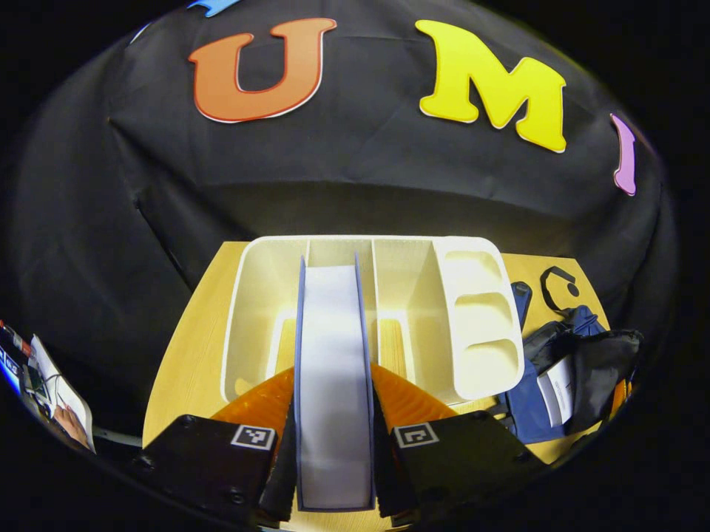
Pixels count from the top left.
Prompt: Compute the depth of the white bookshelf at column 412, row 295 in camera coordinates. Report lengths in meters.
Response: Depth: 0.385 metres.

Prompt: What's the 3D distance the book at column 333, row 383 to the spot at column 447, row 253, in meters?
Response: About 0.247 metres apart.

Prompt: the camera and the book at column 333, row 383 more than 0.06 metres apart? True or false?
Response: true

Prompt: What depth would a depth sensor at the camera report for the spot at column 447, row 253, in meters?
Response: Approximately 0.294 metres.

Prompt: How far back from the lens is the spot at column 288, row 442, in meters?
Response: Roughly 0.064 metres from the viewpoint.

Prompt: The spot at column 179, row 260 and the white bookshelf at column 412, row 295: distance, in meters?
Response: Roughly 0.719 metres in a straight line.

Prompt: I need the actual distance from the spot at column 261, row 375 to the spot at column 444, row 172, not the on-screen one. Report lengths in meters.
Response: Close to 0.512 metres.

Prompt: From this vantage point, how far off is the spot at column 179, row 260, in meters?
Response: It's roughly 0.616 metres from the lens.

